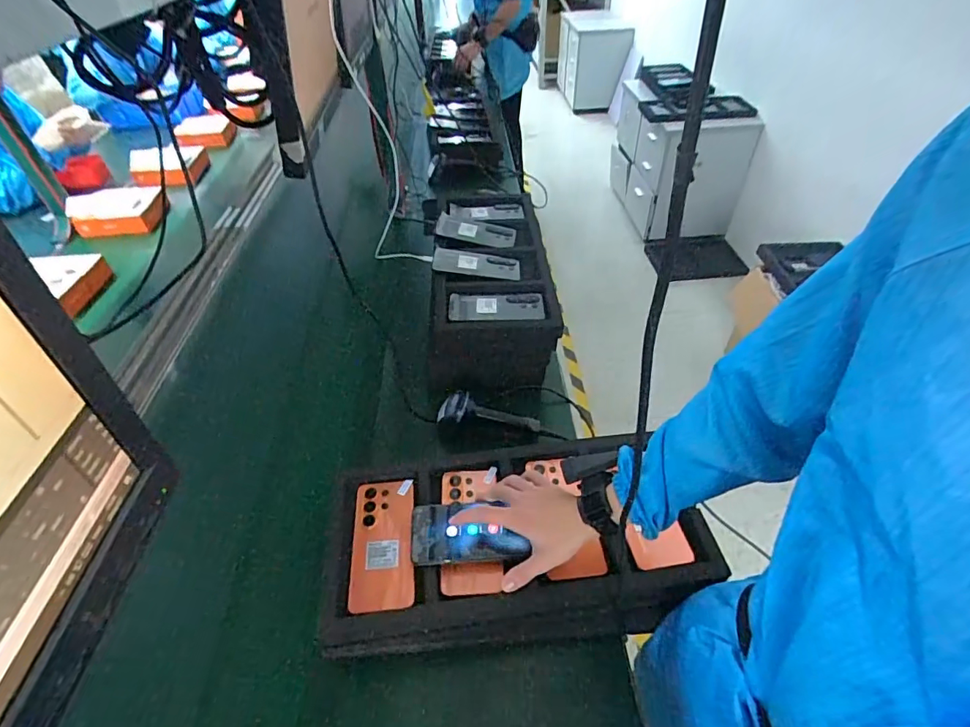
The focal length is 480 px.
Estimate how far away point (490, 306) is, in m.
0.875
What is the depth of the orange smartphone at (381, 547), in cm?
63.1
